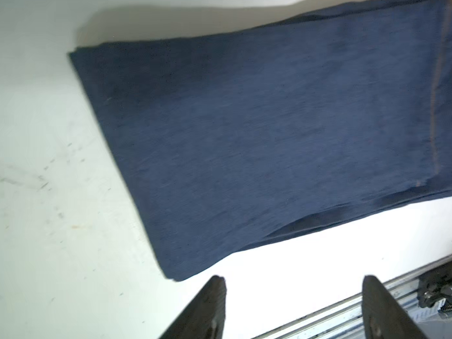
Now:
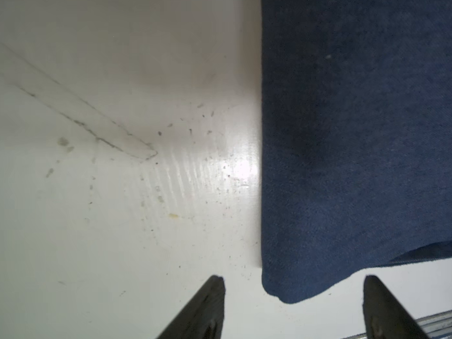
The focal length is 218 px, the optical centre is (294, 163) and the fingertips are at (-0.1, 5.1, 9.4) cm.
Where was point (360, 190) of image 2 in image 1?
[193, 178]
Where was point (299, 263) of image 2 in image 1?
[166, 242]
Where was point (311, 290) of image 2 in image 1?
[195, 268]
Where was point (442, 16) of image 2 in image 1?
[174, 62]
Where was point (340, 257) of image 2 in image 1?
[207, 235]
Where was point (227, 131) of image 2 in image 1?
[96, 158]
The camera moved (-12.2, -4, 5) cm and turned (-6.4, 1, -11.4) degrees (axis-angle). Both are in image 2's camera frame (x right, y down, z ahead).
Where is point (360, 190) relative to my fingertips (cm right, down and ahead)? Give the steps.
Match in image 1: (193, 178)
Lens distortion: small
Corrected for the turn = (193, 178) rotated by (6.4, -1, 11.4) degrees = (189, 133)
Disparity in x = 189 - 360 = -171 px
Pixels from centre = 189 - 294 = -105 px
Depth = (focal length * move right - pixels from centre * move ahead) / disparity = (218 * (-12.2) - (-105) * 5) / (-171) = (-2659.6 - (-525)) / (-171) = -2134.6 / (-171) = 12.5 cm
Right of the camera = (x - centre x) * depth / focal length = (360 - 294) * 12.5 / 218 = 3.8 cm
Down from the camera = (y - centre y) * depth / focal length = (190 - 163) * 12.5 / 218 = 1.5 cm
From the fingertips = (right, down, depth) - fingertips = (3.8, 1.5, 12.5) - (-0.1, 5.1, 9.4) = (3.9, -3.6, 3.1) cm
Between the fingers? no
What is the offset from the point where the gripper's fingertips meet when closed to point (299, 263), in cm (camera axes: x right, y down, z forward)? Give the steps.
Match in image 1: (166, 242)
Lens distortion: small
Corrected for the turn = (166, 242) rotated by (6.4, -1, 11.4) degrees = (154, 190)
Disparity in x = 154 - 299 = -145 px
Pixels from centre = 154 - 294 = -140 px
Depth = (focal length * move right - pixels from centre * move ahead) / disparity = (218 * (-12.2) - (-140) * 5) / (-145) = (-2659.6 - (-700)) / (-145) = -1959.6 / (-145) = 13.5 cm
Right of the camera ≈ 0.3 cm
Down from the camera ≈ 5.7 cm
From the fingertips = (right, down, depth) - fingertips = (0.3, 5.7, 13.5) - (-0.1, 5.1, 9.4) = (0.4, 0.6, 4.1) cm
Between the fingers? no
